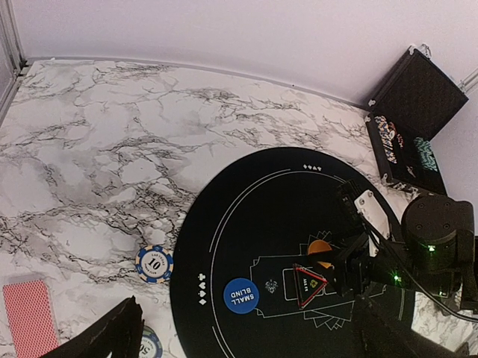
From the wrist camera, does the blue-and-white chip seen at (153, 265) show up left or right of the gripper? Left.
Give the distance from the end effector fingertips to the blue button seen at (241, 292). Looks like 23.6 cm.
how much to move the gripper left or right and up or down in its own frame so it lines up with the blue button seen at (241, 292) The alignment correction needed for the blue button seen at (241, 292) in the gripper's own frame is 0.4 cm to the left and 17.2 cm down.
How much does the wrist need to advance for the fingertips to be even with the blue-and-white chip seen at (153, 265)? 12.2 cm.
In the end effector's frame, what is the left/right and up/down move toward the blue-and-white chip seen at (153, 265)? The gripper should go 9.5 cm to the left and 9.0 cm down.
